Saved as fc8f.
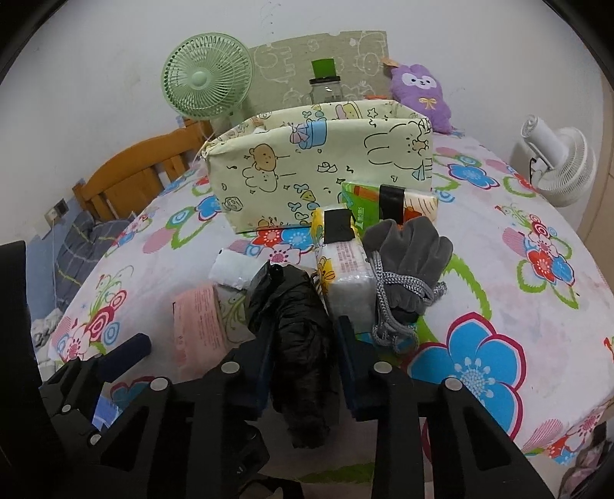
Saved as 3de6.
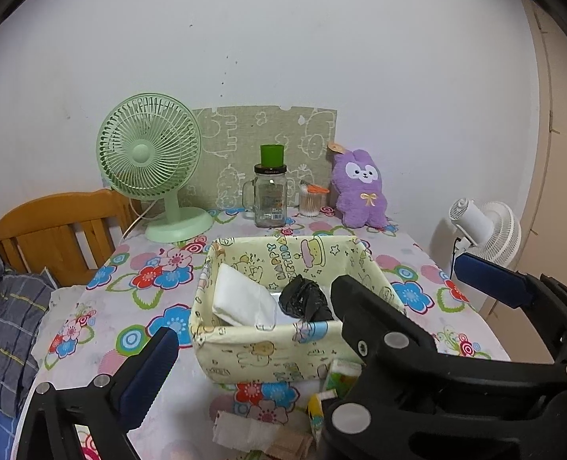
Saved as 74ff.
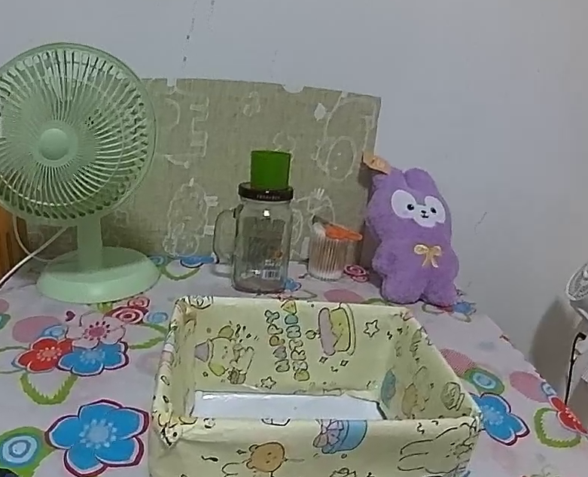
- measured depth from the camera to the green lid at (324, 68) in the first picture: 389 mm
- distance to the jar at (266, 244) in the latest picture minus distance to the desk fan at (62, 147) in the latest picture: 166 mm
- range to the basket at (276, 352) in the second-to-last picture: 186 mm
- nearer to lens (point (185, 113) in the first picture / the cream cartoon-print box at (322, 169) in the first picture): The cream cartoon-print box at (322, 169) in the first picture
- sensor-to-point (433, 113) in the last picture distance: 729 mm
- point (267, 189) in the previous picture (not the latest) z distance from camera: 525 mm
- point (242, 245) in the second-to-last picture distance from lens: 305 mm
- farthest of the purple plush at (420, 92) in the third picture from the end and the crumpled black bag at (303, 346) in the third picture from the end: The purple plush
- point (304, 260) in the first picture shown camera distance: 193 mm
